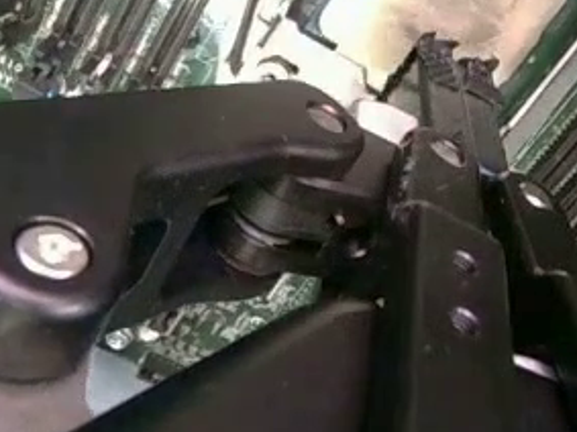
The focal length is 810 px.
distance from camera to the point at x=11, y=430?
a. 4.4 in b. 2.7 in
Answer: b. 2.7 in
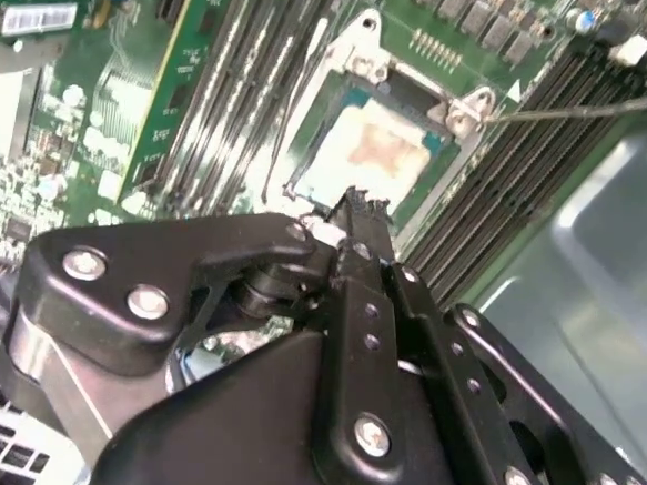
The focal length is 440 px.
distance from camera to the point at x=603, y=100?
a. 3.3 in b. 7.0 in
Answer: b. 7.0 in
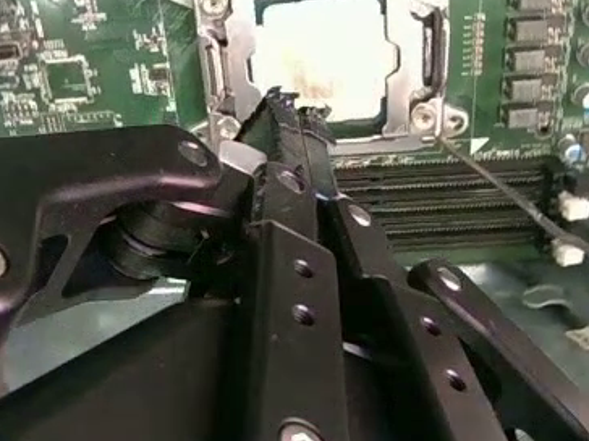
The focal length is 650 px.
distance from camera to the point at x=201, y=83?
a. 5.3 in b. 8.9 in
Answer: b. 8.9 in
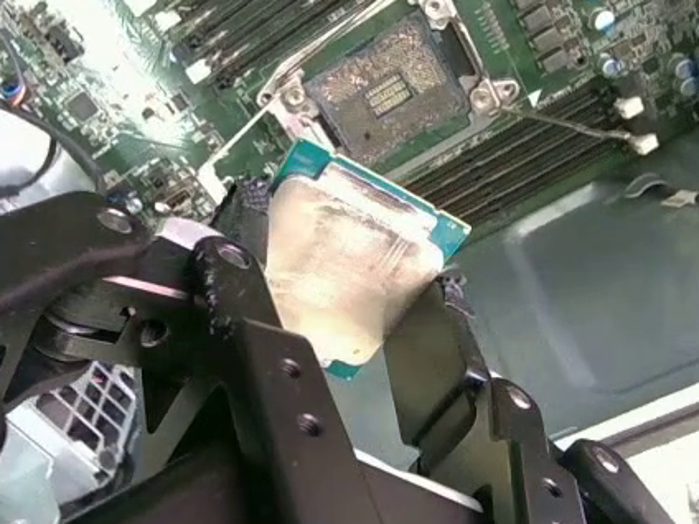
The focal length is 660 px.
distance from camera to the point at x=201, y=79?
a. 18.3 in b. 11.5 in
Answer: b. 11.5 in
